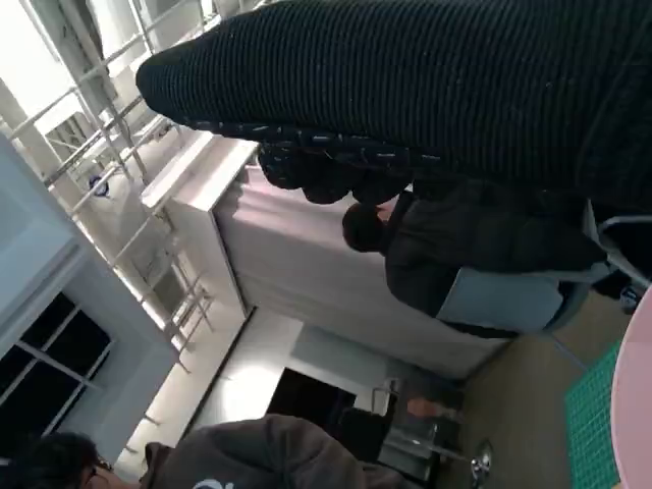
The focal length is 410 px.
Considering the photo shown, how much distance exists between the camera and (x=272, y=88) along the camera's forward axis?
2.73 inches

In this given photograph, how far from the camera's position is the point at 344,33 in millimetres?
63

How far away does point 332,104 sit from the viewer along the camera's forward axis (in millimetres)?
66

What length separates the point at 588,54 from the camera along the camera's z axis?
0.166ft

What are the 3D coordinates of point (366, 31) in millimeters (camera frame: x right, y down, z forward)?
(6, -32, 62)

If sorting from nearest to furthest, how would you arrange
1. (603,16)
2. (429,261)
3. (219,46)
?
(603,16) → (219,46) → (429,261)

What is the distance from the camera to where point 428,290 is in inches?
42.47

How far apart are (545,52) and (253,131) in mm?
49

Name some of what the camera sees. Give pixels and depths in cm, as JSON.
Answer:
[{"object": "seated person", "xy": [448, 256], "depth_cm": 102.4}, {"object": "glove", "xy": [408, 92], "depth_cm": 6.1}]

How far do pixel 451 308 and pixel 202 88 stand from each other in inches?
42.43

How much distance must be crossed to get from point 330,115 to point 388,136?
1.0 centimetres

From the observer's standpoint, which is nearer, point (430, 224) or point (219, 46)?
point (219, 46)

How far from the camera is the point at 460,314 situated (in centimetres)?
108.4

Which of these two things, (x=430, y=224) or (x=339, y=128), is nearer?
(x=339, y=128)

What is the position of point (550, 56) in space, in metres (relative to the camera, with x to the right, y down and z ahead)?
(0.029, -0.024, 0.053)

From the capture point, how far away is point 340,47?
0.207ft

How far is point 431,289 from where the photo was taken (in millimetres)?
1074
